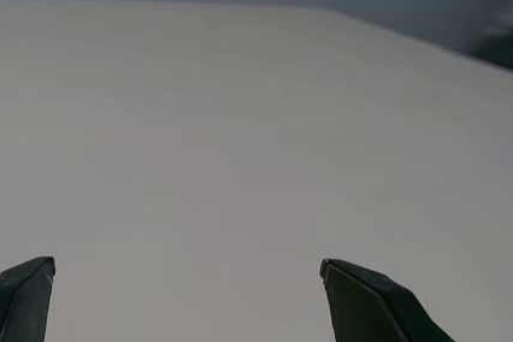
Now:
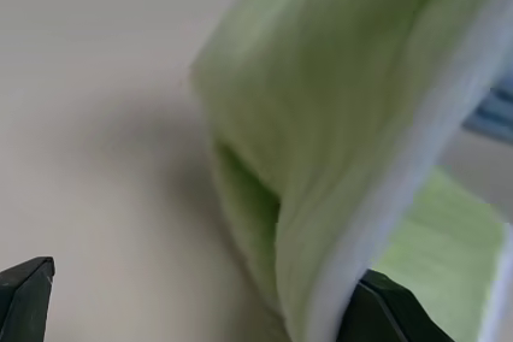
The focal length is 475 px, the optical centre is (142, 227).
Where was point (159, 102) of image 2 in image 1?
[358, 149]
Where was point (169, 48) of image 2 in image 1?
[355, 117]
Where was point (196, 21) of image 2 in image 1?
[373, 103]
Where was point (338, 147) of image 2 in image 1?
out of view
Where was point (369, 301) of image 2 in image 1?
on the gripper
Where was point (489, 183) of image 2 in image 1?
out of view
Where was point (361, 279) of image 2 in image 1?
on the gripper
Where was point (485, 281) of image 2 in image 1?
out of view
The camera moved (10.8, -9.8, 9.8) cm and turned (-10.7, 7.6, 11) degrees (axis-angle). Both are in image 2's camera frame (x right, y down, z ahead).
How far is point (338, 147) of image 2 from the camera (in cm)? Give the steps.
Match in image 1: out of view, so can't triangulate
Estimated depth ≈ 11.7 cm
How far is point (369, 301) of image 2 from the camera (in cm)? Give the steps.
Match in image 1: it moves with the camera, so can't triangulate
Estimated depth ≈ 9.6 cm
